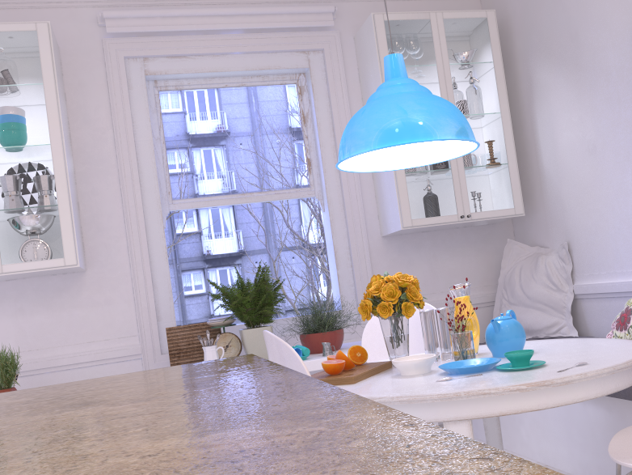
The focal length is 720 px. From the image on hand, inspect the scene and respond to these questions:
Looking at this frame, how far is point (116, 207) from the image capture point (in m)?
4.26

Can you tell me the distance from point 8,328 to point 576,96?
3.42m

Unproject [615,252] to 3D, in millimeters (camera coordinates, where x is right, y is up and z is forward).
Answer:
(1604, -77, 3766)

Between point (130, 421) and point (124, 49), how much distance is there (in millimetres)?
4059

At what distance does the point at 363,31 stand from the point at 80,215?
2.04 m

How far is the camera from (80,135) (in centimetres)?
426

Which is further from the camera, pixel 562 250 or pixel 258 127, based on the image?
pixel 258 127

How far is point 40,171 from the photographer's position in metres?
3.80

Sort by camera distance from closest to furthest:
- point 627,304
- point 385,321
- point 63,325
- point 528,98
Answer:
1. point 385,321
2. point 627,304
3. point 63,325
4. point 528,98

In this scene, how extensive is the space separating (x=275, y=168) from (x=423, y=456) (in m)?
4.33

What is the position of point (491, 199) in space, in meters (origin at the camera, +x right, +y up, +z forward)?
(1.08, 0.23, 4.36)

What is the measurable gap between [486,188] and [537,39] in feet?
3.09

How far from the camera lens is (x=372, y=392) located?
2042 millimetres

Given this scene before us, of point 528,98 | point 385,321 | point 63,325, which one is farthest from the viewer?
point 528,98

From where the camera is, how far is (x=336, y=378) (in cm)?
230

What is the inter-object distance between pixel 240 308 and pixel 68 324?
108 cm

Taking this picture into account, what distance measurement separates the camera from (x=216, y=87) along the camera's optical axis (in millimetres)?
4608

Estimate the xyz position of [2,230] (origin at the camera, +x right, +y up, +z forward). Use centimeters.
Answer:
(-160, 4, 374)

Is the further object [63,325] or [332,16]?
[332,16]

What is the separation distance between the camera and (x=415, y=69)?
14.2 feet

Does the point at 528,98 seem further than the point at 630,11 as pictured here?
Yes

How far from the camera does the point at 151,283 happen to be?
13.9ft

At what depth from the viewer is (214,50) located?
4.48 m
